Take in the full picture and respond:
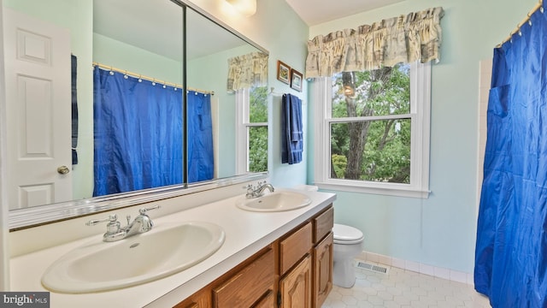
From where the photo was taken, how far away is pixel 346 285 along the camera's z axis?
192cm

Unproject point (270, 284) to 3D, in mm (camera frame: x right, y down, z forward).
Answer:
(-12, 541, 981)

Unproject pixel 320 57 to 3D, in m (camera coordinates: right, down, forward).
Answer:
(0.48, -0.98, 2.40)

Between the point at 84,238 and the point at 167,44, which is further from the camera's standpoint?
the point at 167,44

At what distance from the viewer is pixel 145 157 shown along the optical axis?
3.67ft

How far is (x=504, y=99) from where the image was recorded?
4.99 ft

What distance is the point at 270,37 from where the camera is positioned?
1.94 m

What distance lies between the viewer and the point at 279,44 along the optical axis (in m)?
2.06

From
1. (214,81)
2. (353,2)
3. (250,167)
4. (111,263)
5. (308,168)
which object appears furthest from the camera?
(308,168)

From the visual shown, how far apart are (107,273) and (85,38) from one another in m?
0.85

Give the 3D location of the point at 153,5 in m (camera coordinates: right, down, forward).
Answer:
(-0.59, -0.72, 1.15)

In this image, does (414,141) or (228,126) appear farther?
(414,141)

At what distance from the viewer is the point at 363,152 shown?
94.5 inches

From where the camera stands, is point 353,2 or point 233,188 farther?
point 353,2

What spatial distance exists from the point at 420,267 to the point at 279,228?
6.08ft

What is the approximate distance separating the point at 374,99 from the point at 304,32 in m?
1.00

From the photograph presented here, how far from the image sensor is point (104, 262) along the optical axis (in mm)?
754

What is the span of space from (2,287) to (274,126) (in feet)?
5.89

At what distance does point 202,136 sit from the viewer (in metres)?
1.40

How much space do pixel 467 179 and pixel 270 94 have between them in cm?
176

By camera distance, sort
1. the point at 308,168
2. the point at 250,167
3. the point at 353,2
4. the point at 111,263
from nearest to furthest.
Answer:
the point at 111,263
the point at 250,167
the point at 353,2
the point at 308,168

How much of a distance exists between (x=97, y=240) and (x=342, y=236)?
5.32 feet

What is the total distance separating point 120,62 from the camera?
1.02 meters
